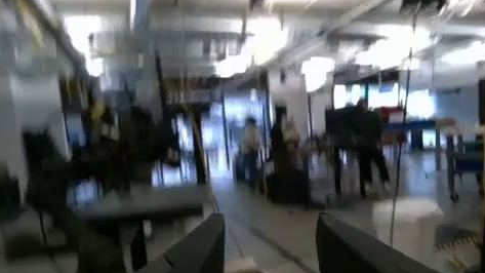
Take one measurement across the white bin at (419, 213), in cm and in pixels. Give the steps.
Real size ~ 39.3 cm
Edges: (373, 220), (433, 233)
Apparent size = sqrt((433 - 373)**2 + (233 - 220)**2) = 61 px
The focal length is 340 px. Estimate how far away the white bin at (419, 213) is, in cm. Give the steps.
Distance = focal length * real size / apparent size = 340 * 39.3 / 61 = 219.0 cm
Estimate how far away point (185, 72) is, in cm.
484.3
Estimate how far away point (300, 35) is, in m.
4.433
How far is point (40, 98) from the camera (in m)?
4.311
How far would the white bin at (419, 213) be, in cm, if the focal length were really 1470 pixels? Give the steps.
Distance = focal length * real size / apparent size = 1470 * 39.3 / 61 = 947.1 cm
